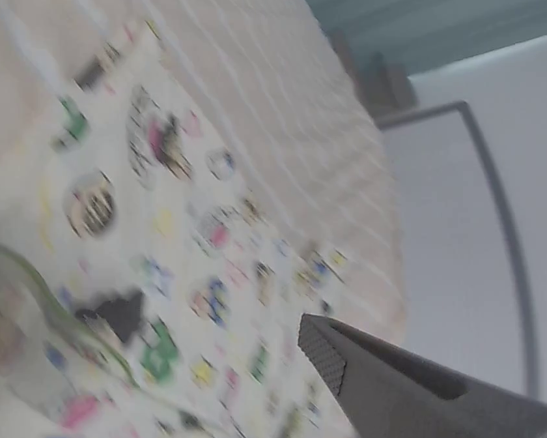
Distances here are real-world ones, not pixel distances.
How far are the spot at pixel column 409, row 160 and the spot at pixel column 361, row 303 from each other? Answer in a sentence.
A string stretched from the spot at pixel column 409, row 160 to the spot at pixel column 361, row 303 would measure 0.851 m.
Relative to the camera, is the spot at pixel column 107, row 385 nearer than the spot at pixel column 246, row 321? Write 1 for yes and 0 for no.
1
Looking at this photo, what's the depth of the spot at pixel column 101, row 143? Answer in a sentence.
The distance from the camera to the spot at pixel column 101, row 143 is 0.192 m.
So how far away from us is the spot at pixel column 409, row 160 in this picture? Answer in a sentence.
Looking through the camera, the spot at pixel column 409, row 160 is about 1.342 m away.
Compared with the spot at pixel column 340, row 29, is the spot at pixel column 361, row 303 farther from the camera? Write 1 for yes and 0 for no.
0
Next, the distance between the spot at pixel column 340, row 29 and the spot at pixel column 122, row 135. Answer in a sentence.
The distance of the spot at pixel column 340, row 29 from the spot at pixel column 122, row 135 is about 1.594 m.
